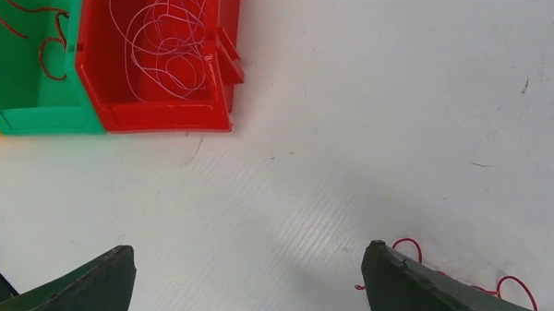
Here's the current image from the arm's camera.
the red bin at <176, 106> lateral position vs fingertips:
6.0 centimeters left
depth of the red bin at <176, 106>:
32.5 centimeters
